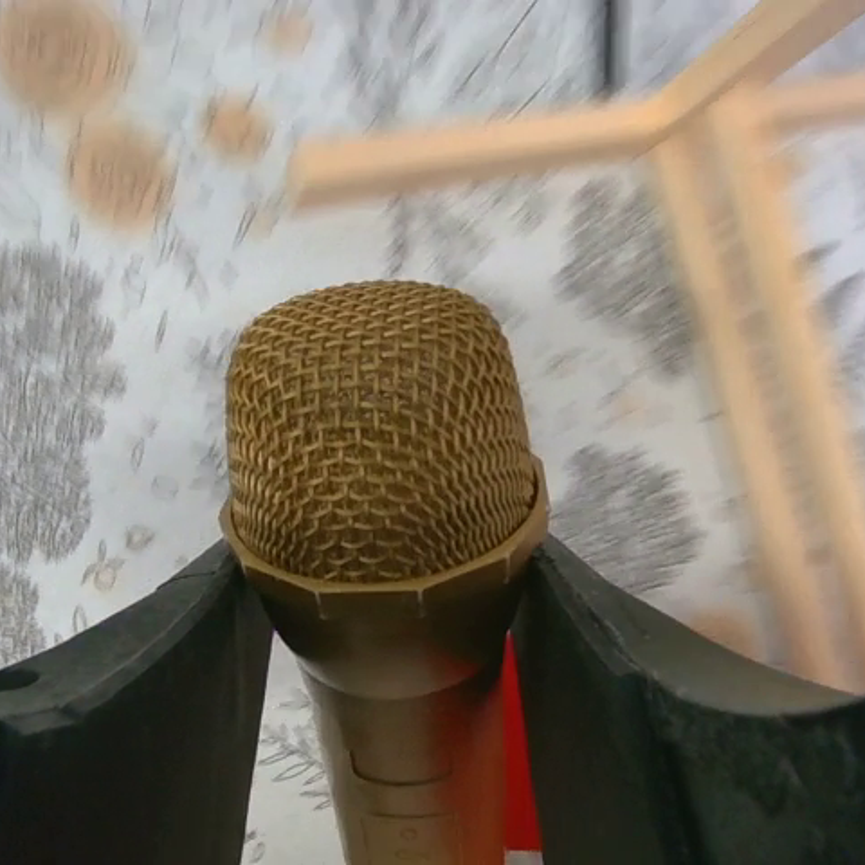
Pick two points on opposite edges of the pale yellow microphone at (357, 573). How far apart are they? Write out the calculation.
Real span ≈ 3.8 cm
Edge pixels: (245, 573), (521, 573)
Span in pixels = 521 - 245 = 276 px
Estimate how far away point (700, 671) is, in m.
0.076
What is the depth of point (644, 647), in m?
0.084
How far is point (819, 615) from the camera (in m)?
0.263
